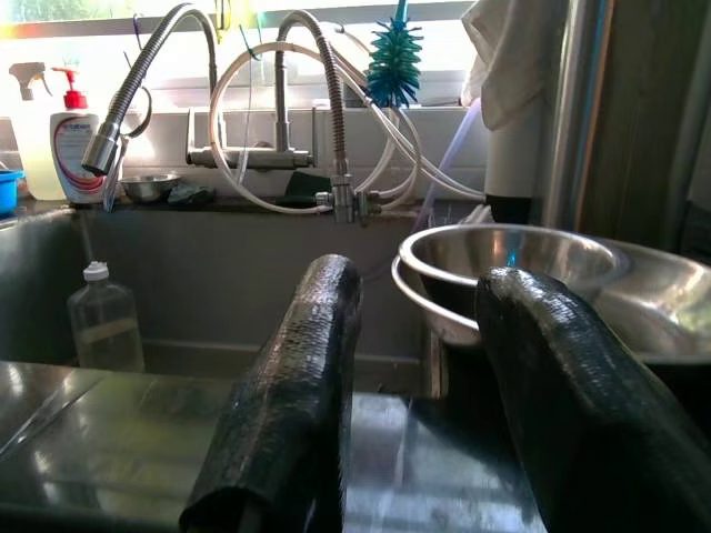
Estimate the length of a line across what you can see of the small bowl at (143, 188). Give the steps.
Actual size ≈ 7.3 cm
Edges: (123, 188), (171, 188)
Size in the image = 171 - 123 = 48 px
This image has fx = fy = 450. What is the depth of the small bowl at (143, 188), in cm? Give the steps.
Distance from the camera = focal length * actual size / size in the image = 450 * 7.3 / 48 = 68.4 cm
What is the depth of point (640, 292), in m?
0.259
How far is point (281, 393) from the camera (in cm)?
5.7
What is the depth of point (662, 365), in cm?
16.5
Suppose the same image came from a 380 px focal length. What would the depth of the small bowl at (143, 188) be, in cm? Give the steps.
Distance from the camera = focal length * actual size / size in the image = 380 * 7.3 / 48 = 57.8 cm
